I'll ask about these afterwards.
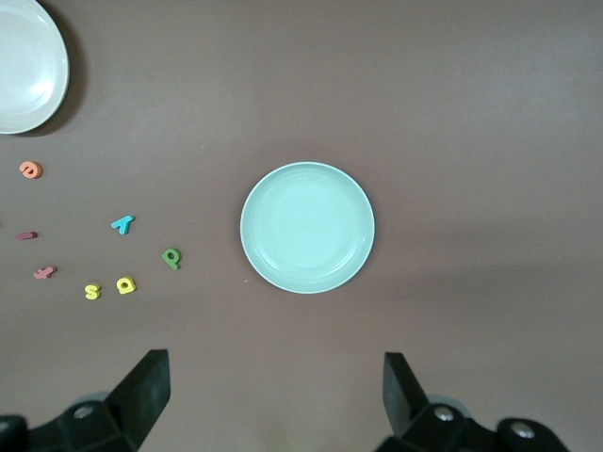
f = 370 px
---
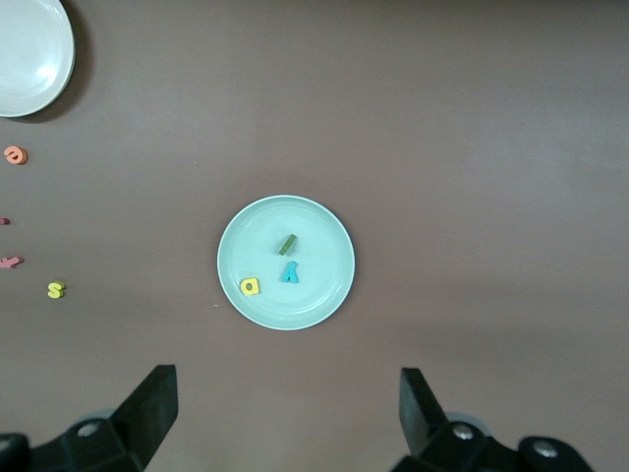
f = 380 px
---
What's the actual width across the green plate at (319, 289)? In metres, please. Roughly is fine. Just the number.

0.20

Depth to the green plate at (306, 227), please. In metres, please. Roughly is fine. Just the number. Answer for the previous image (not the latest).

0.56

